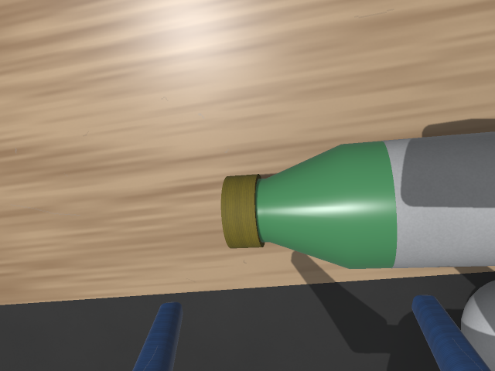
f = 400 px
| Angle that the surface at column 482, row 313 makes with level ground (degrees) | 78 |
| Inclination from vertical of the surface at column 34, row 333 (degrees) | 90 |
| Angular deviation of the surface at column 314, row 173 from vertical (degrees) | 32 |
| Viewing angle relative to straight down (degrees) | 18 |
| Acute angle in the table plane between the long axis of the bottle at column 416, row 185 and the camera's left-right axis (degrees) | 6 |
